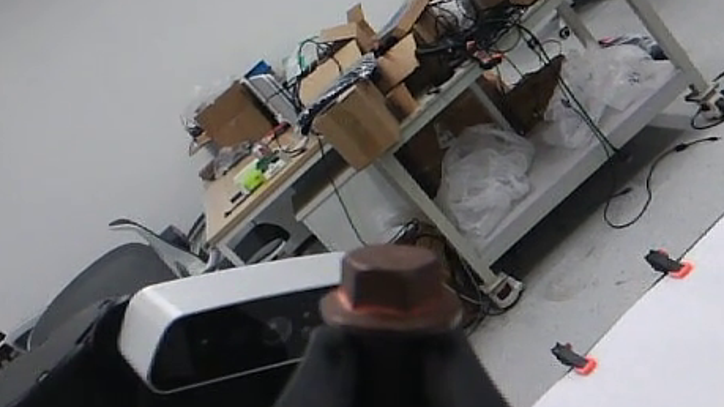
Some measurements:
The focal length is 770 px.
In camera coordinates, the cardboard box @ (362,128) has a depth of 245 centimetres.
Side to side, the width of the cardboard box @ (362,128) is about 22 centimetres.
